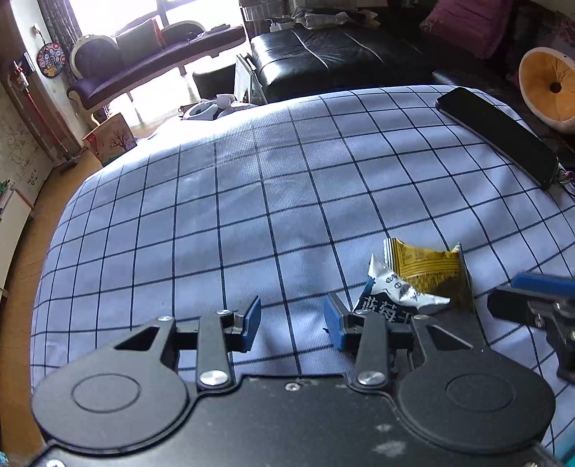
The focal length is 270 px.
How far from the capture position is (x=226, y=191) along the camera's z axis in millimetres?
221

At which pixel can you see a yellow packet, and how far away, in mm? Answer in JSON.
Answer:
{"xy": [426, 266], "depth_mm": 146}

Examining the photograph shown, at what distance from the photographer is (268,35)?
1.426 metres

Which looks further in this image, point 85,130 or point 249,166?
point 85,130

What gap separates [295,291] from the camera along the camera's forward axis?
6.71 inches

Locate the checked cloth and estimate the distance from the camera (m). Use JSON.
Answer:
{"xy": [252, 201], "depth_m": 0.212}

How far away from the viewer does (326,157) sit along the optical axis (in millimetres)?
228

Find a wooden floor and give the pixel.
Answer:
(22, 259)

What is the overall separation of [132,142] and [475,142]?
0.737 metres

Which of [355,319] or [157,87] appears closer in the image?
[355,319]

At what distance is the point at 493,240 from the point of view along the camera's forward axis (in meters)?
0.168

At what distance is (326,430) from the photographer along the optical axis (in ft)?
0.143

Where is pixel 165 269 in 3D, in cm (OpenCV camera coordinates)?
(-10.1, 2.7, 19.0)

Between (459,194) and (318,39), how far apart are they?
4.696 feet

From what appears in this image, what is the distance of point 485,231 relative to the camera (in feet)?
0.567

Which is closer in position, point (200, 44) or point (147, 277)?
point (147, 277)

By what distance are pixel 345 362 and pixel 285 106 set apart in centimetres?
25.7

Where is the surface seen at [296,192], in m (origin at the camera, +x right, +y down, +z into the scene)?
(0.002, -0.034, 0.211)

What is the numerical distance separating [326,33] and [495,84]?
3.156ft

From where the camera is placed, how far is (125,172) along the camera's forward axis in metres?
0.259
